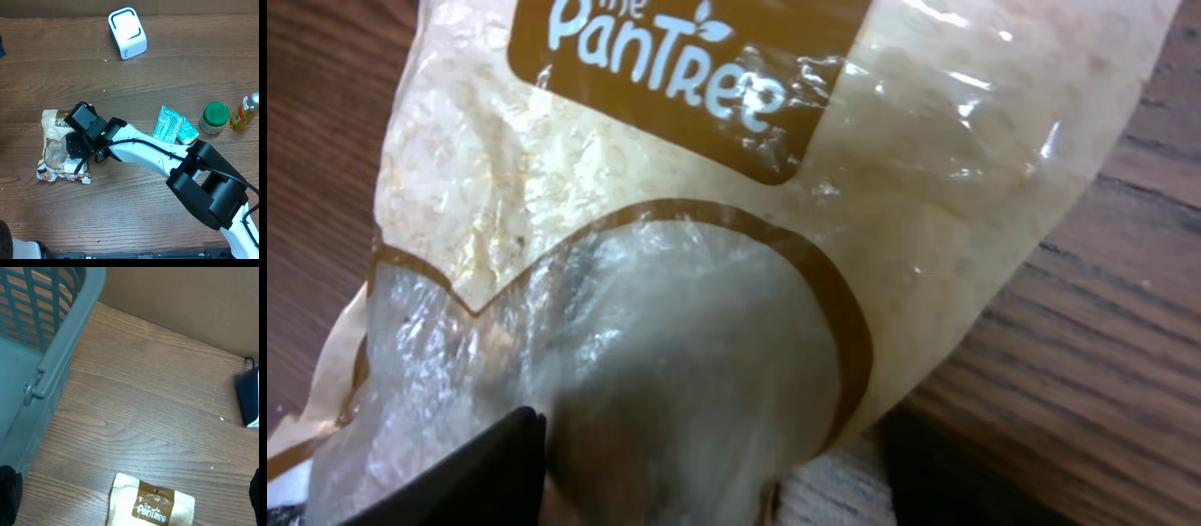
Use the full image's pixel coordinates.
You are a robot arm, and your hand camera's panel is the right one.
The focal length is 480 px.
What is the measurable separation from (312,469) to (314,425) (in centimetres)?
1.1

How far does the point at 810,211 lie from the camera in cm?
9.1

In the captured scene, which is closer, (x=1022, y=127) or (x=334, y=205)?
(x=1022, y=127)

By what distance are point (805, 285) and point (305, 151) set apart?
0.181 metres

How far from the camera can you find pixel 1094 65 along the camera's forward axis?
0.273 feet

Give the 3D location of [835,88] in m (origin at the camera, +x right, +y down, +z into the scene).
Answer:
(0.019, -0.032, 0.087)

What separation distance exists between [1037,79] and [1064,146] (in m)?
0.013

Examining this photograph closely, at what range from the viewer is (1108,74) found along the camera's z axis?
0.274ft

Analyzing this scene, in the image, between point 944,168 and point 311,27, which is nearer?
point 944,168

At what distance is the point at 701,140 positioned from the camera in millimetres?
95

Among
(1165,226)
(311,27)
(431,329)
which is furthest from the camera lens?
(311,27)

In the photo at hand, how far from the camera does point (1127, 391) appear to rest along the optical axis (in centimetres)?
8.7

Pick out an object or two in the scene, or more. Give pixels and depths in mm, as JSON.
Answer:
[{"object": "bag", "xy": [677, 219], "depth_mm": 96}]

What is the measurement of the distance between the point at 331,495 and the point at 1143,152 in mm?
191

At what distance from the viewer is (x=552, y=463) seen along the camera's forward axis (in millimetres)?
93

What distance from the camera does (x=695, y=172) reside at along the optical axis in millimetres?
96

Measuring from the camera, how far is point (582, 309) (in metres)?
0.099

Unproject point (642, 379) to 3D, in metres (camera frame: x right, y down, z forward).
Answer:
(-0.017, 0.024, 0.095)
